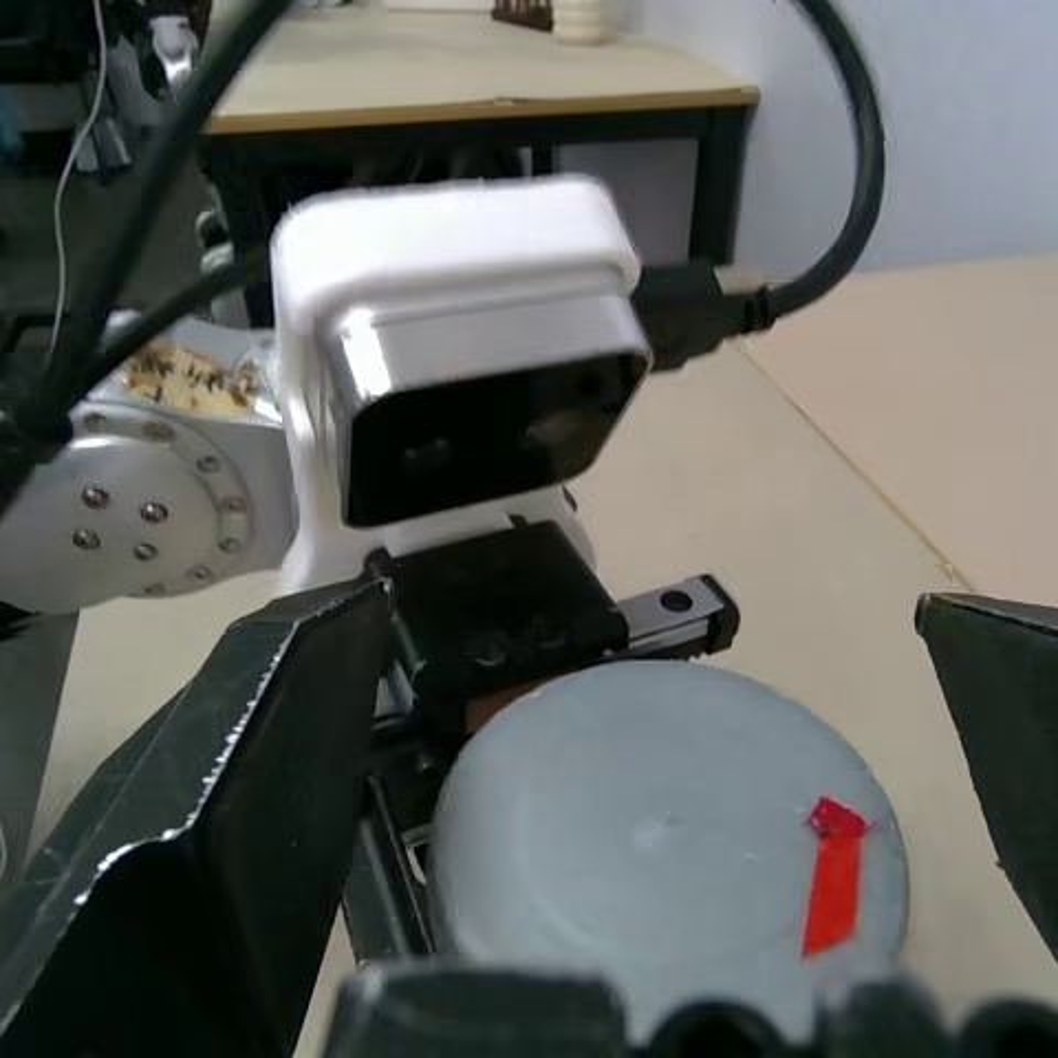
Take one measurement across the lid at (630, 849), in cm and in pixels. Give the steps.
True span ~ 5.2 cm
Endpoints: (428, 849), (904, 849)
Span in pixels = 904 - 428 = 476 px
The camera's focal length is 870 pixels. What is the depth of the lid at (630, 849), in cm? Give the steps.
Distance from the camera = focal length * true span / span in pixels = 870 * 5.2 / 476 = 9.5 cm
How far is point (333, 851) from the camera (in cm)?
7.8
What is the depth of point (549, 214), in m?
0.120
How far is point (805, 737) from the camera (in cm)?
10.2
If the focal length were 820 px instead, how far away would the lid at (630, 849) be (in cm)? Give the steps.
Distance from the camera = focal length * true span / span in pixels = 820 * 5.2 / 476 = 9.0 cm
